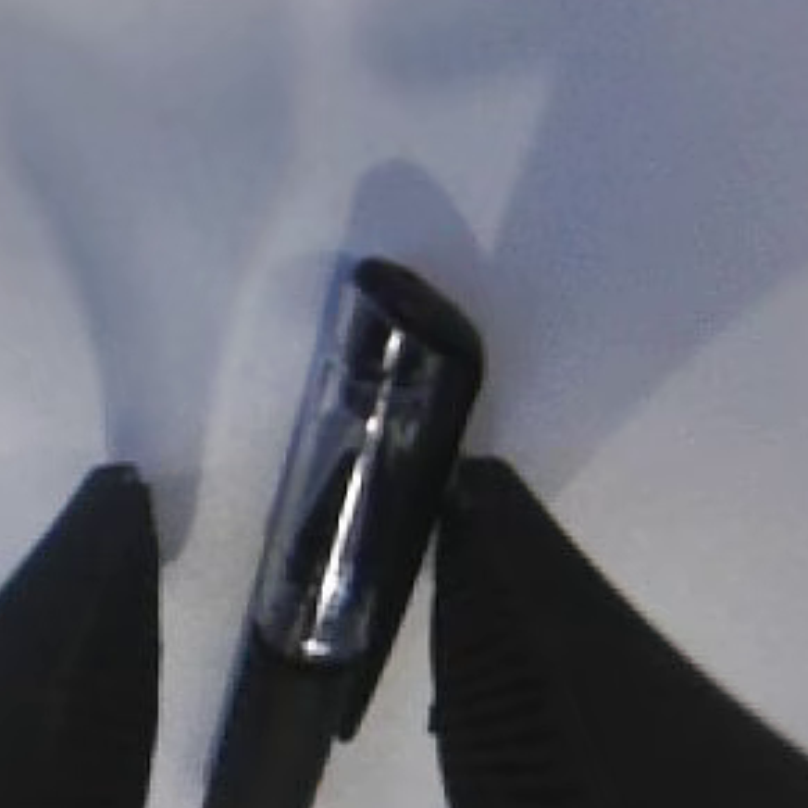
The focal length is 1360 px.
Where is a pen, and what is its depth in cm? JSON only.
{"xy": [401, 359], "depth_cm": 10.7}
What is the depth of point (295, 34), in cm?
10.3
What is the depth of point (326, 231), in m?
0.11
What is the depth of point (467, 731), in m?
0.10
